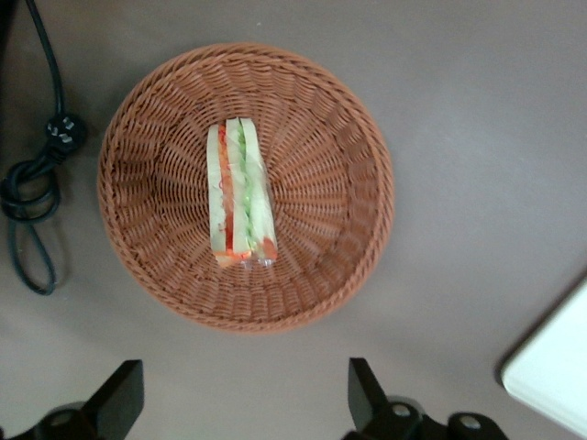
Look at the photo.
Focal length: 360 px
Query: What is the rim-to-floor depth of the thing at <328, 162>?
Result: 4.2 cm.
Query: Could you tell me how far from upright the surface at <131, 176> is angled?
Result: 33 degrees.
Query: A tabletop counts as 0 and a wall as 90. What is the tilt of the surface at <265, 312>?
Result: 59 degrees.
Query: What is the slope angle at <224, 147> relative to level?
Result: 49 degrees.
